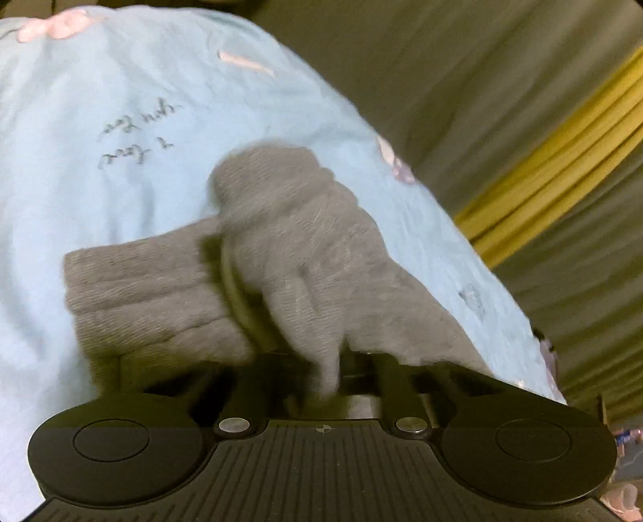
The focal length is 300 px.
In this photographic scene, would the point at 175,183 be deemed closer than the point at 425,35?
Yes

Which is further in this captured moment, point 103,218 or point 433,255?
point 433,255

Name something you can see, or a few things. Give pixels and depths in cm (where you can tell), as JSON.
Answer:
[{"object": "pale blue sheet", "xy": [120, 100], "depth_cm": 16.5}, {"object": "grey pants", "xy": [289, 249]}]

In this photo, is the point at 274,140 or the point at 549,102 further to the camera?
the point at 549,102

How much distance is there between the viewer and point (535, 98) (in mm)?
675

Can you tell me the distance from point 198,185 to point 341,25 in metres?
1.184

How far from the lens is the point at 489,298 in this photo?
408 millimetres

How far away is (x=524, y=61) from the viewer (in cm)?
62.7

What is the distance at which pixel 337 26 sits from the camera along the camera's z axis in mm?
919

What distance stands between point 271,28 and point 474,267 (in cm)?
137.7

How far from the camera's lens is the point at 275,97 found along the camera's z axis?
281 millimetres

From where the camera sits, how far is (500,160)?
0.864 m

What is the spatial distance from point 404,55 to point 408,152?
398mm

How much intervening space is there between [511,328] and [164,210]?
52.2cm

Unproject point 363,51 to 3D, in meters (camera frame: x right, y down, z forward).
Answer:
(0.168, -0.855, 0.936)

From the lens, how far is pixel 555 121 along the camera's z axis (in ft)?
2.195

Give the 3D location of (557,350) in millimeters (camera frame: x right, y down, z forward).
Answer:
(1118, 398, 1019)

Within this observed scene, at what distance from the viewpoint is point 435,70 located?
32.98 inches
